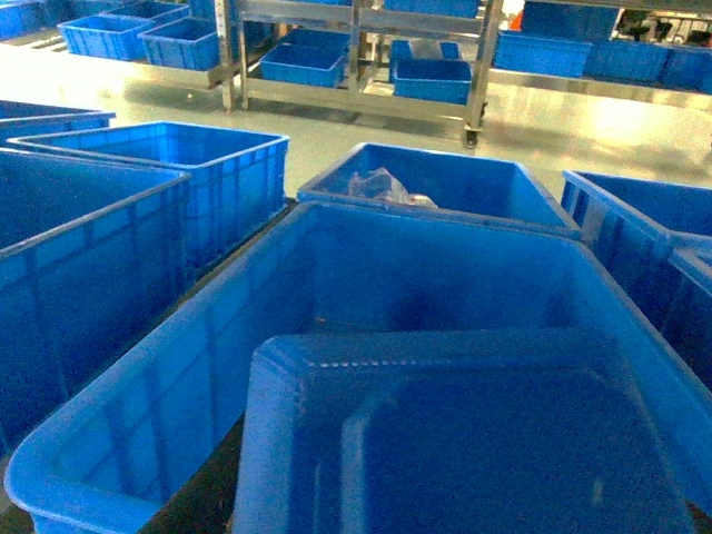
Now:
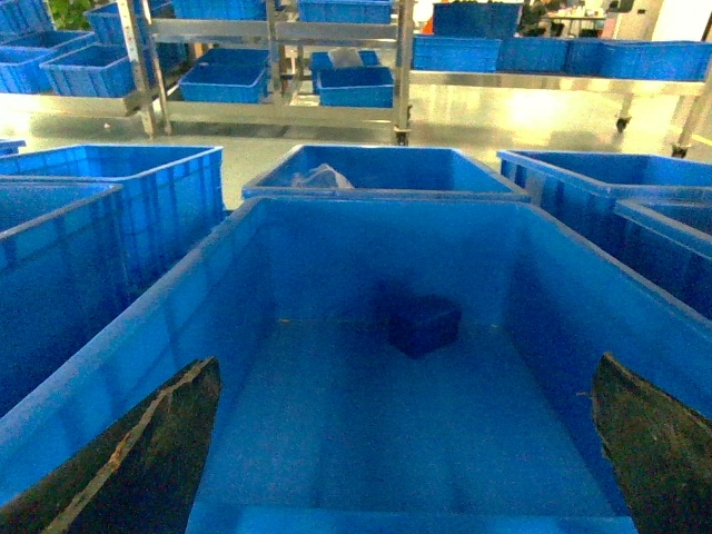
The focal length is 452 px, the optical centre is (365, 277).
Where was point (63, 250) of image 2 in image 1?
[132, 233]
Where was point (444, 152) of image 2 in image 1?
[507, 166]
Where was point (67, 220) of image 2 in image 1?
[138, 206]
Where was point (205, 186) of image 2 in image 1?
[268, 174]
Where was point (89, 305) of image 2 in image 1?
[149, 282]
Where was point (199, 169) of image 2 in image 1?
[265, 158]
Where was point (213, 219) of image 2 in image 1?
[271, 206]
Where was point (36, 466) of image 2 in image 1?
[80, 454]
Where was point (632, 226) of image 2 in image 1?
[685, 281]
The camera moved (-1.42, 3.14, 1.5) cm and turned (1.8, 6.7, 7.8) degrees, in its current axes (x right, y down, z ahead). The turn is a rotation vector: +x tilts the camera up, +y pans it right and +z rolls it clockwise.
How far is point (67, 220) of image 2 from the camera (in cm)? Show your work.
In image 1: (138, 206)
Lens distortion: small
With the camera's turn undone = (138, 206) rotated by (-1.8, -6.7, -7.8) degrees = (61, 253)
Parallax in y = 253 - 220 = 33 px
Pixels from centre = 253 - 277 = -24 px
Depth = (focal length * move down - pixels from centre * move ahead) / parallax = (452 * 3.14 - (-24) * 1.5) / 33 = (1419.28 - (-36)) / 33 = 1455.28 / 33 = 44.1 cm
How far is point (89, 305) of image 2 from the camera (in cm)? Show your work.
In image 1: (149, 282)
Lens distortion: small
With the camera's turn undone = (149, 282) rotated by (-1.8, -6.7, -7.8) degrees = (83, 332)
Parallax in y = 332 - 305 = 27 px
Pixels from centre = 332 - 277 = 55 px
Depth = (focal length * move down - pixels from centre * move ahead) / parallax = (452 * 3.14 - 55 * 1.5) / 27 = (1419.28 - 82.5) / 27 = 1336.78 / 27 = 49.5 cm
